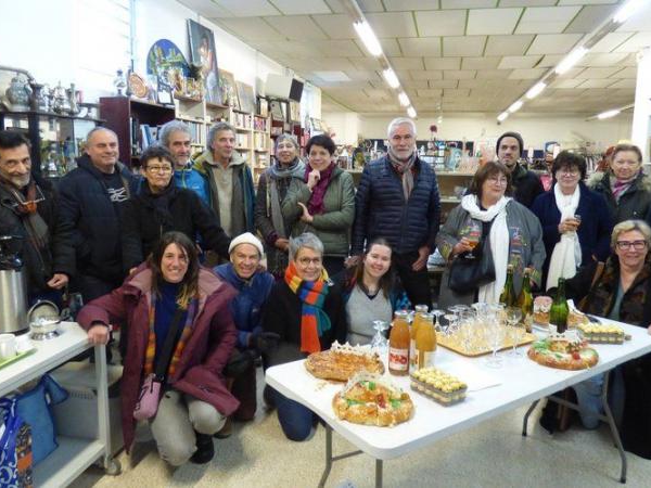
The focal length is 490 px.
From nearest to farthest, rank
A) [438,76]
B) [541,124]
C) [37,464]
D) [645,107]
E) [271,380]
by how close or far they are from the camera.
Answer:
[271,380] → [37,464] → [645,107] → [438,76] → [541,124]

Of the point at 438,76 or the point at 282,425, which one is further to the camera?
the point at 438,76

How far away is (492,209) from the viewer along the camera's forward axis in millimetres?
2757

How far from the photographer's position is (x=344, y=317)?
2.57 meters

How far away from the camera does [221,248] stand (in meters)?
2.82

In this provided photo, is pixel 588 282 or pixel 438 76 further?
pixel 438 76

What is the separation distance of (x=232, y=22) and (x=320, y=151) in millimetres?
4038

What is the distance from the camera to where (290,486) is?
85.7 inches

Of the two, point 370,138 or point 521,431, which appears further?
point 370,138

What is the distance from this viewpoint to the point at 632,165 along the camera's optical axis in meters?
2.99

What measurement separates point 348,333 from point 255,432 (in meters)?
0.73

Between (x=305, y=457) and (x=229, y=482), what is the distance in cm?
39

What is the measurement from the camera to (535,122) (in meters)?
16.5

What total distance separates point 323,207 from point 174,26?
11.8ft

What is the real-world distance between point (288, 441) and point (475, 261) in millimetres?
1442

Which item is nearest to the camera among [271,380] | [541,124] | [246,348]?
[271,380]

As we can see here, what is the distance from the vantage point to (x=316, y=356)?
1.84 m

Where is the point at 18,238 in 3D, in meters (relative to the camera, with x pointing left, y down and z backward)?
(1.36, -0.03, -2.16)

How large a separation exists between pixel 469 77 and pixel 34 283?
8.91 metres

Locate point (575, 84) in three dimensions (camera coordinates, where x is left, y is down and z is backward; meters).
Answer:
(-5.17, -3.31, -10.01)

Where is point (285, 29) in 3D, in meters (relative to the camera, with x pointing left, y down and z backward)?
(0.52, -2.83, -6.43)

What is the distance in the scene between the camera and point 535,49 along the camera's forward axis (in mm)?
7049

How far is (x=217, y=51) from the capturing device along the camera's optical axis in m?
6.44
